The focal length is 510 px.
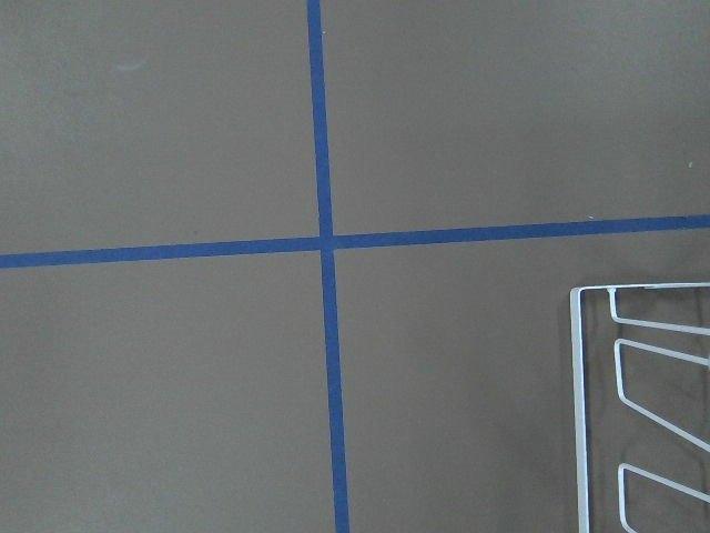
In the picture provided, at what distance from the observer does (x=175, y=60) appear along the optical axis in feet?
1.307

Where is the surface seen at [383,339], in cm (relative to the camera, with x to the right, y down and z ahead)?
(2.1, 5.3, 38.8)

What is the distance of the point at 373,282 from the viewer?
38.9 centimetres

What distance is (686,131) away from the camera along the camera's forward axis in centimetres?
39.0

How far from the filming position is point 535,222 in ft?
1.277

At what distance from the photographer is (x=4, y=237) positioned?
15.59 inches

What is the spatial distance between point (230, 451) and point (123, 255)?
16.9 centimetres

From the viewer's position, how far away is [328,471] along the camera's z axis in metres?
0.385

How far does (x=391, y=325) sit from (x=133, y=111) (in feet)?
0.845

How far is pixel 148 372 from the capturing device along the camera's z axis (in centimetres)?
39.0

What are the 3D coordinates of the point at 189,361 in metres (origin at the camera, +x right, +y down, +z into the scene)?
(-0.126, 0.070, 0.390)

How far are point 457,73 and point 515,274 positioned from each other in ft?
0.524

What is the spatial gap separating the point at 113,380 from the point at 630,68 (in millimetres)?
460

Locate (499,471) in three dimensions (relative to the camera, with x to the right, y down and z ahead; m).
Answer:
(0.108, 0.150, 0.382)

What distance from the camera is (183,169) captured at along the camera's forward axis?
1.295 ft

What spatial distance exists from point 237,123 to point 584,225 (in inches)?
10.80

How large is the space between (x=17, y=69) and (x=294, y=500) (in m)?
0.395

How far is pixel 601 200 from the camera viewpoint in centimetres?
38.9
